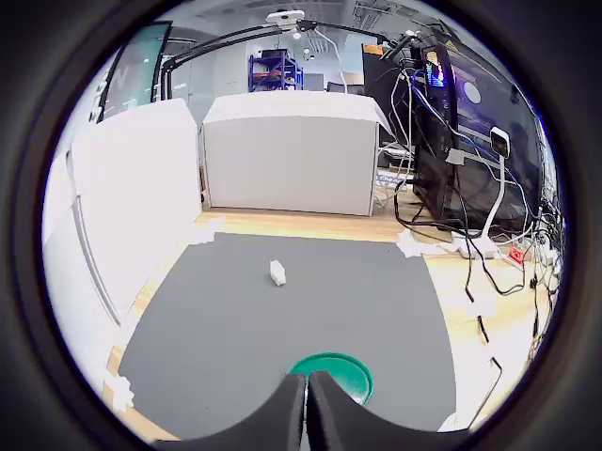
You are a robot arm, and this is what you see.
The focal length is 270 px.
- How far away does the spot at pixel column 191, row 383 sit from the point where this was shot? Roughly is fine. Spell it out.
- Twenty centimetres.
- What's the distance from my viewpoint to the spot at pixel column 156, row 272? Roughly is fine. Spell it out.
- Thirty-five centimetres.
- Of the spot at pixel column 463, row 125 and the spot at pixel column 229, row 82, which sits deeper in the scene?
- The spot at pixel column 229, row 82.
- Can you tell if the spot at pixel column 315, row 44 is more than 220 centimetres away from the camera?
- Yes.
